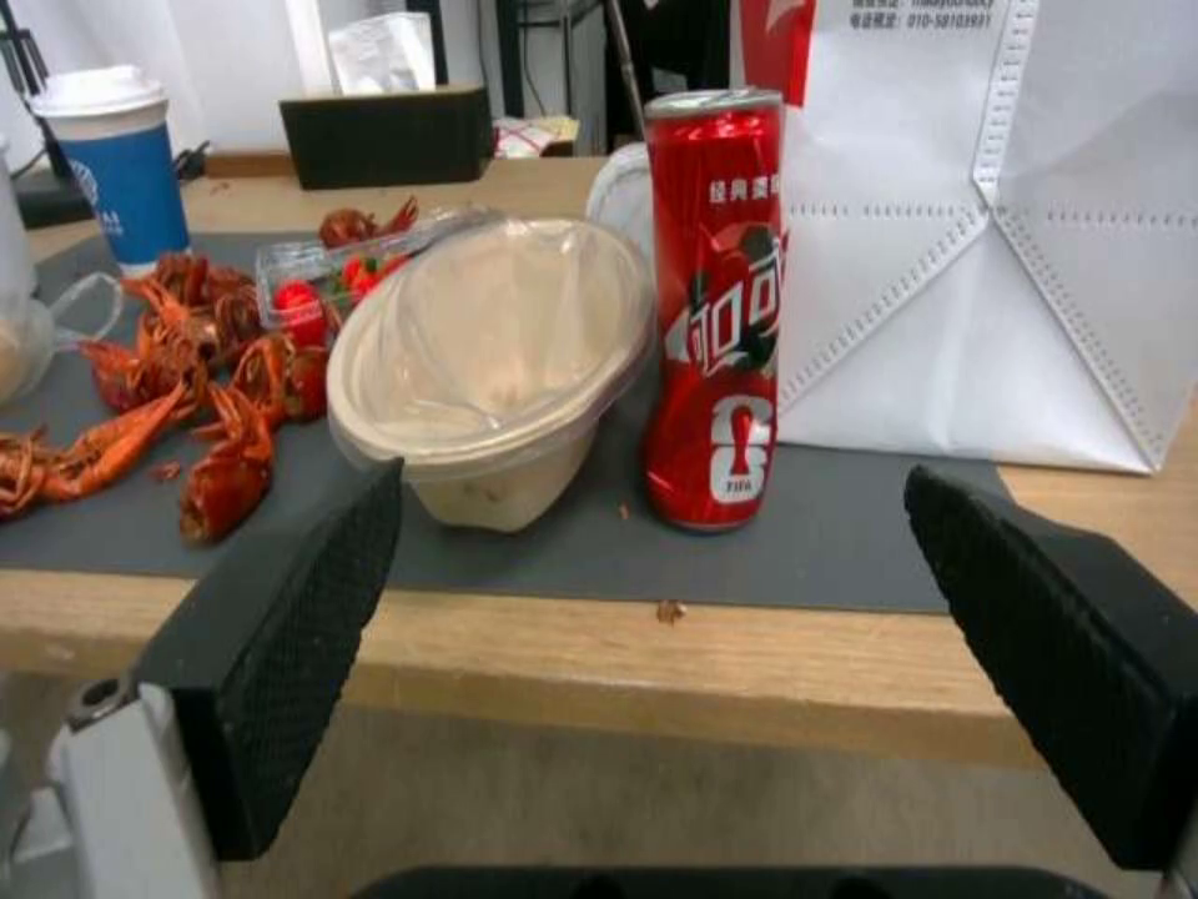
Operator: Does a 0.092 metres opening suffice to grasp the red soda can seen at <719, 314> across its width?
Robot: Yes.
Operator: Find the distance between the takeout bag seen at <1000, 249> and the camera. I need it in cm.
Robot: Around 27.4 centimetres.
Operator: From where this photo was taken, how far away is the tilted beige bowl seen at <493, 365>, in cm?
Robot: Around 33.0 centimetres.
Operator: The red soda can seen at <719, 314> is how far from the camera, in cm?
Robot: Around 23.9 centimetres.
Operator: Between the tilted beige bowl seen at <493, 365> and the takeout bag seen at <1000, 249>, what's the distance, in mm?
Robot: Around 252 millimetres.
